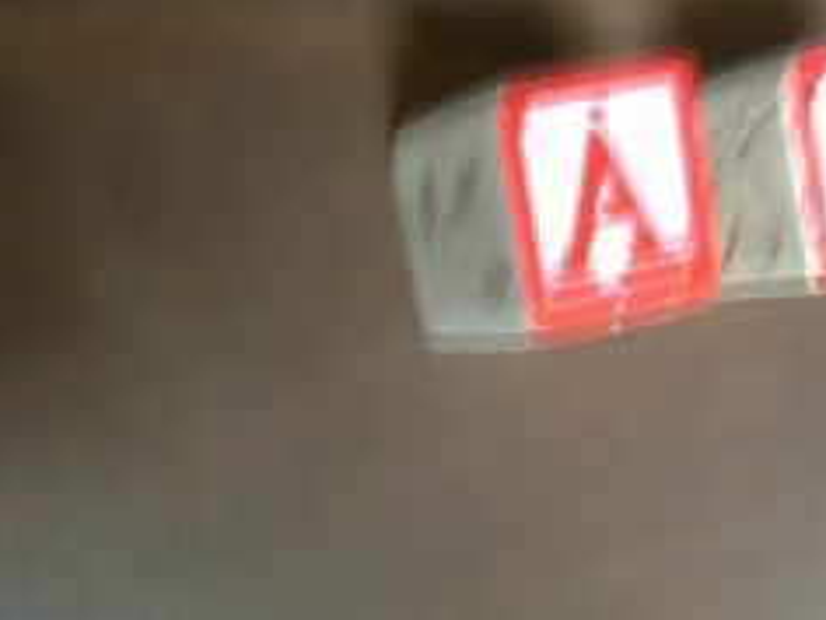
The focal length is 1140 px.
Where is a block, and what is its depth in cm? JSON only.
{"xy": [558, 211], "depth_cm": 13.9}
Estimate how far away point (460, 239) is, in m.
0.151
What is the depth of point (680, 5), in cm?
17.7
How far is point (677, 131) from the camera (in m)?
0.143
